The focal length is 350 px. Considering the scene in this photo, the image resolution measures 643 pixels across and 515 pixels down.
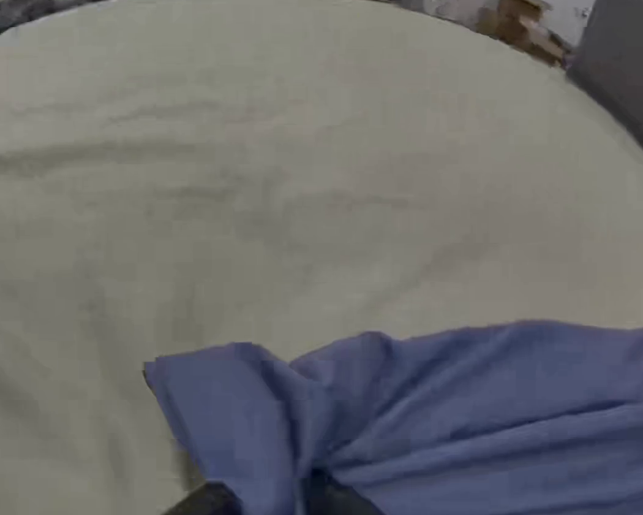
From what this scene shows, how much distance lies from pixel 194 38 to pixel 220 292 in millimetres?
473

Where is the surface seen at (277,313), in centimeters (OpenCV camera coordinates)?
(-2.2, 2.8, 16.9)

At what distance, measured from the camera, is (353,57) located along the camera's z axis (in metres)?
0.453

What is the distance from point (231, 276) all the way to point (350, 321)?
0.216ft

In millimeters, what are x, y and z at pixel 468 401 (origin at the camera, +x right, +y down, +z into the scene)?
(74, 67, 152)

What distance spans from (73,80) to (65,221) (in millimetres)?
291

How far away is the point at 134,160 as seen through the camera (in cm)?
23.1

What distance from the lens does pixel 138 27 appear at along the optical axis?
1.665 ft

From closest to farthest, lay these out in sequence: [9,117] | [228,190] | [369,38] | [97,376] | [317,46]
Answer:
[97,376] → [228,190] → [9,117] → [317,46] → [369,38]

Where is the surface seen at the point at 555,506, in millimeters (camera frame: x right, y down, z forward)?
(131, 120, 125)

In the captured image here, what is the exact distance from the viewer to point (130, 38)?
45.4 centimetres

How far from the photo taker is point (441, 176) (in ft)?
0.923

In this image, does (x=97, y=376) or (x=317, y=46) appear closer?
(x=97, y=376)

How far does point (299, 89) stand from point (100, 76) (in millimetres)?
247

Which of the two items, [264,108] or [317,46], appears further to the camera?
[317,46]

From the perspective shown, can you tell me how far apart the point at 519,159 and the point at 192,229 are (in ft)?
1.153

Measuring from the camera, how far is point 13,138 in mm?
242

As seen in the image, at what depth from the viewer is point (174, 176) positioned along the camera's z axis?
22.3 centimetres

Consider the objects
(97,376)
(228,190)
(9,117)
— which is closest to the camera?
(97,376)

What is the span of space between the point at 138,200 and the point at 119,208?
0.046 feet

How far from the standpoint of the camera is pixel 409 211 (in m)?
0.241

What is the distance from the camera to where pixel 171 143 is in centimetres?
24.9

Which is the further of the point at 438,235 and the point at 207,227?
the point at 438,235
